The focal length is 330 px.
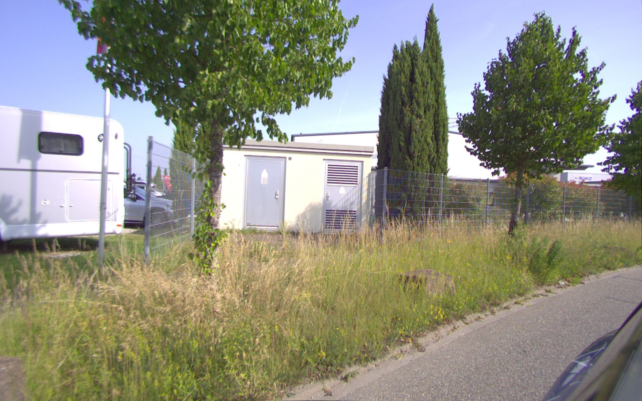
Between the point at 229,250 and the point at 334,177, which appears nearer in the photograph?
the point at 229,250

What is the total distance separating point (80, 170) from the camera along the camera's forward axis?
6.88 meters

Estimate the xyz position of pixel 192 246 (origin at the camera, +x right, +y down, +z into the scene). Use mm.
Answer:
(-2813, 1093, 7524)

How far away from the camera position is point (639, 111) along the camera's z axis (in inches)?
457

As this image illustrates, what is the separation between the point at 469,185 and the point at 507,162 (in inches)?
592

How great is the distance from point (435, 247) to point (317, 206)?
493 centimetres

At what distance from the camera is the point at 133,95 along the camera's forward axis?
11.6ft

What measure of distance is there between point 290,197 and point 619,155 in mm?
11886

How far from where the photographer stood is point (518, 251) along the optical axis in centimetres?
599

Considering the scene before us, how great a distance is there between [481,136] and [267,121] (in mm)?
6227

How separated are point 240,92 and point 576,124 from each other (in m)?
7.29

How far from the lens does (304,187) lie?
10.3 meters

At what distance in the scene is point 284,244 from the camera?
27.5ft

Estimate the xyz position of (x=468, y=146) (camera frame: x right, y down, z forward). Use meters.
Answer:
(3.85, -1.21, 8.39)

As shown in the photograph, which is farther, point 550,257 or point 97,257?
point 550,257

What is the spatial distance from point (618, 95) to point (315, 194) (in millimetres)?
7362

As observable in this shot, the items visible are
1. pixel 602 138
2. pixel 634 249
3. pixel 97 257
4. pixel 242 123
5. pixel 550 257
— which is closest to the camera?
pixel 242 123

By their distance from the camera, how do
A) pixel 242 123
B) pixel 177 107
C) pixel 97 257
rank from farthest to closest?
pixel 97 257, pixel 242 123, pixel 177 107

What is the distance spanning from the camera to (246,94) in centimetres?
244

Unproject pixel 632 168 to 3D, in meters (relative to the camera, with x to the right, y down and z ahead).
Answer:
(10.82, -0.93, 11.38)

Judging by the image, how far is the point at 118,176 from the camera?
7.25 metres

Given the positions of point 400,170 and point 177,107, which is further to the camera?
point 400,170

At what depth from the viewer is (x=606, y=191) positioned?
16.7 metres
